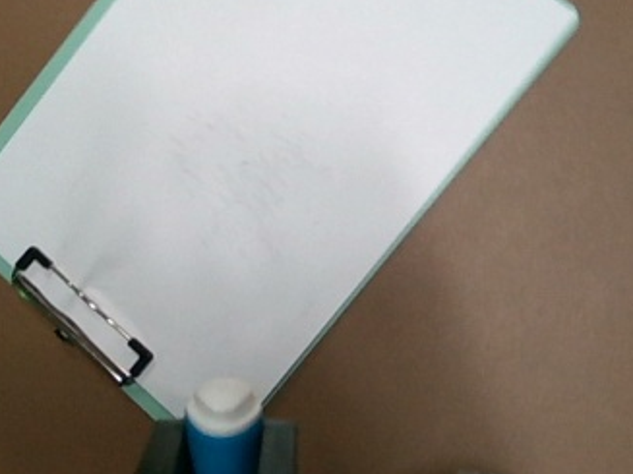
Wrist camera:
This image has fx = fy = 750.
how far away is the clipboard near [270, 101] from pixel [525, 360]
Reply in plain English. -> The distance is about 0.190 m.
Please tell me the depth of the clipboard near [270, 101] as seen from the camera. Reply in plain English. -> Approximately 0.405 m.
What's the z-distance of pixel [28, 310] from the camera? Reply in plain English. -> It's about 0.425 m away.
